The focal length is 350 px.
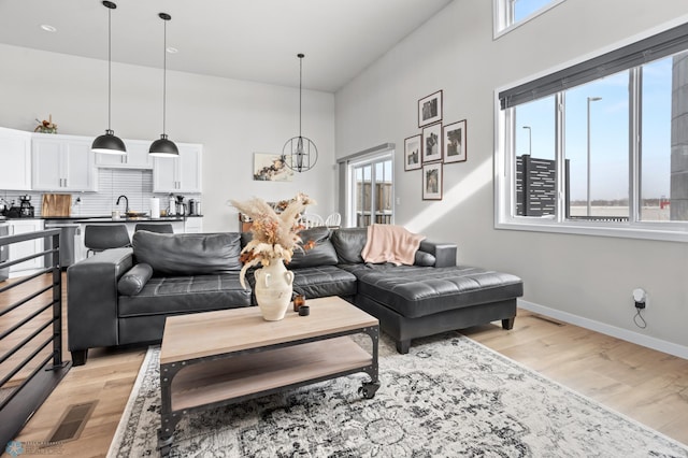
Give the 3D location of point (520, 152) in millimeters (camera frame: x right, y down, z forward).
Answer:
(1917, -833, 3787)

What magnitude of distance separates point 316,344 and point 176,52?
18.9 ft

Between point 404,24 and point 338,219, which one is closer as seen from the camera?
point 404,24

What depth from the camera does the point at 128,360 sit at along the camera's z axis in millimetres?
2381

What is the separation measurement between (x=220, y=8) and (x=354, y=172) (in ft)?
12.4

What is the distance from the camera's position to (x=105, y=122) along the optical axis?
6.09 metres

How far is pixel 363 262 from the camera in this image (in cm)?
385

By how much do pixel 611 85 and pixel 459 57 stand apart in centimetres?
180

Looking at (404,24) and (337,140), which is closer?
(404,24)

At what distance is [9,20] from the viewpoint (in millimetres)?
4848

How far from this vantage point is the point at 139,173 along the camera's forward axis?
628 cm

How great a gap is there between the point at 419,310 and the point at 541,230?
5.83ft

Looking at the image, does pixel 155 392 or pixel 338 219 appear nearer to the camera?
pixel 155 392

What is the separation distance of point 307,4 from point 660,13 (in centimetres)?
361

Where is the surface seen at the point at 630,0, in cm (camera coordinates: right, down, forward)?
(218, -174, 266)

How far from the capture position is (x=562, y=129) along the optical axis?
341 centimetres

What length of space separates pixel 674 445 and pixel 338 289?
2212mm

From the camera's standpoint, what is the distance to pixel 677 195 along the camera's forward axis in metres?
2.57

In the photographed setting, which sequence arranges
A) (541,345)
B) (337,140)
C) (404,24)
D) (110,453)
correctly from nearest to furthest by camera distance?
(110,453)
(541,345)
(404,24)
(337,140)

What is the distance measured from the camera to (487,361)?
7.70ft

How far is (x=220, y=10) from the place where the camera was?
456cm

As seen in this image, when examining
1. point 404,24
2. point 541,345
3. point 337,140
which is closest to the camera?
point 541,345

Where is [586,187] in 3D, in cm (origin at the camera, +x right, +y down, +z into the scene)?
(227, -39, 327)
